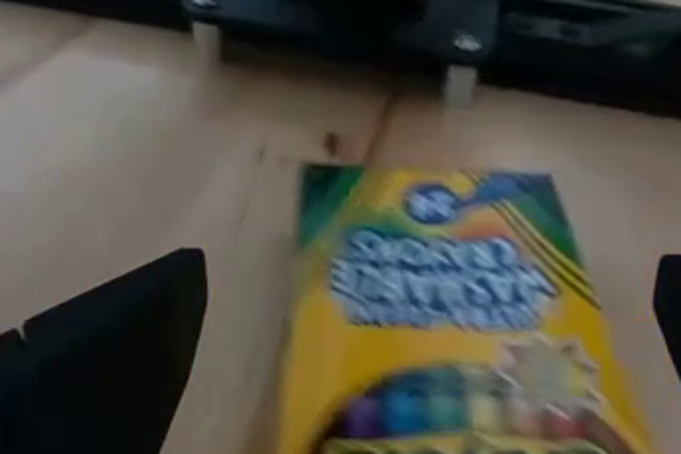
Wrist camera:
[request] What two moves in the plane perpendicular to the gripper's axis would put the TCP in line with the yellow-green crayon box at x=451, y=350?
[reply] 0.4 centimeters to the right, 2.5 centimeters down
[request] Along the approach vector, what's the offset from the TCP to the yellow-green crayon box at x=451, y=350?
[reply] 1.8 centimeters
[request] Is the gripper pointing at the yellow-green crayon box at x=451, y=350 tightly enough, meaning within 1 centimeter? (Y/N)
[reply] N
